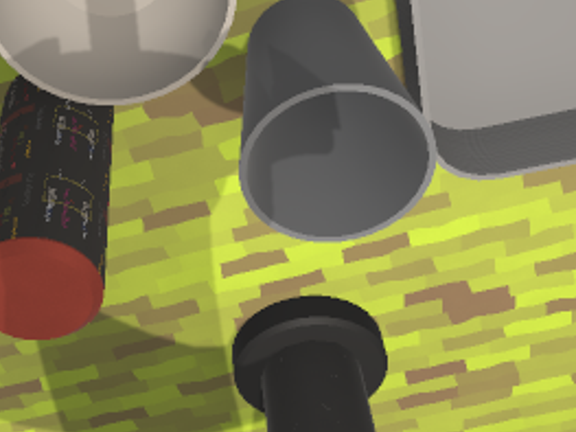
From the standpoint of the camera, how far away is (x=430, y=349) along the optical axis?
0.60 metres

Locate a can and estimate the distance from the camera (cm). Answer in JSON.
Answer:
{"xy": [42, 216], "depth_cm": 35.1}

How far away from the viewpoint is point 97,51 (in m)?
0.42

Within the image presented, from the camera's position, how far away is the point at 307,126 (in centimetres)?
44.7

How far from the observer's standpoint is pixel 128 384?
1.937 ft

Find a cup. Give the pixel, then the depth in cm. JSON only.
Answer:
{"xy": [331, 137], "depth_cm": 44.1}
